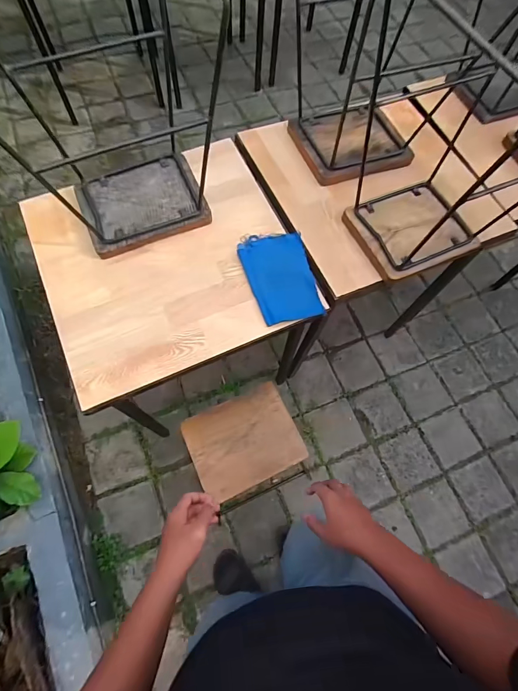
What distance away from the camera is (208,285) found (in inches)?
35.02

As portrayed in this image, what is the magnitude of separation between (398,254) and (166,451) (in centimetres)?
113.0

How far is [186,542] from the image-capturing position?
21.25 inches

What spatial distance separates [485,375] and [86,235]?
1.702 metres

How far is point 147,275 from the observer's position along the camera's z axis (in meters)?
0.887

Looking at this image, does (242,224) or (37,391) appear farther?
(37,391)

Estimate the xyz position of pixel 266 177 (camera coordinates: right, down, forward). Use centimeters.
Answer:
(2.0, -46.8, 102.4)

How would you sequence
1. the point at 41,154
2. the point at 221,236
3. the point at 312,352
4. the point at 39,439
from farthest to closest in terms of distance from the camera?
the point at 41,154 > the point at 312,352 > the point at 39,439 > the point at 221,236

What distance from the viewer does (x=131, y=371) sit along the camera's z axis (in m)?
0.819

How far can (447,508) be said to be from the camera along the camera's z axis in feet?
4.763

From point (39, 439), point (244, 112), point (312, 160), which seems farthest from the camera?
point (244, 112)

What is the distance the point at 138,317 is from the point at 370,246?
23.48 inches

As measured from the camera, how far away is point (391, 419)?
5.161 ft

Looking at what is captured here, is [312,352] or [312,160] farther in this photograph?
[312,352]

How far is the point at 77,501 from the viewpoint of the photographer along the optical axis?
131.5 cm

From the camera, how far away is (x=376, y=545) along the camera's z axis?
20.77 inches

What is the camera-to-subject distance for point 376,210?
3.510 ft

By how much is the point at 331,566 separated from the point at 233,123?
2.516 metres

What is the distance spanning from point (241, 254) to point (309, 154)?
0.389m

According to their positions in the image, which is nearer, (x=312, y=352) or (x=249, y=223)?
(x=249, y=223)

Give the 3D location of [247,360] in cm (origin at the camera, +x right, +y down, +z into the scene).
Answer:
(-5.3, 6.8, 162.2)

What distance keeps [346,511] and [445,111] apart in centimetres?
106.5

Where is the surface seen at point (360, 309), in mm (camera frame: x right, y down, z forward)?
(505, -179, 1839)
